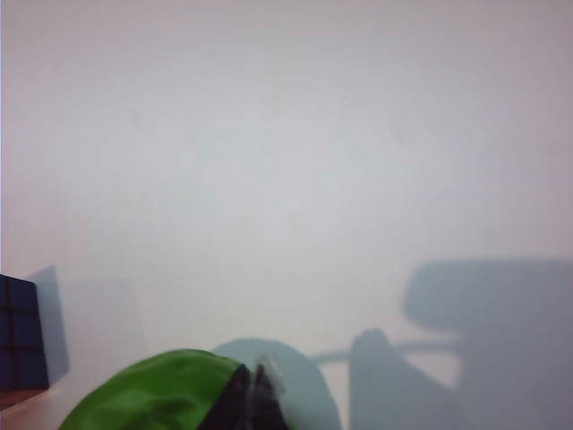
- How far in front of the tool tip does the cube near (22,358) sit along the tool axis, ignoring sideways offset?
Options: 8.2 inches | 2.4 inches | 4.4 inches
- 2.4 inches
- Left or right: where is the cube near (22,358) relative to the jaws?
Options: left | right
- left
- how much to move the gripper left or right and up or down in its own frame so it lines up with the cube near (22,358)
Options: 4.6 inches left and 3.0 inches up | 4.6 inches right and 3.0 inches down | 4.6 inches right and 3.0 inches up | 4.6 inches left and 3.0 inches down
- 4.6 inches left and 3.0 inches down
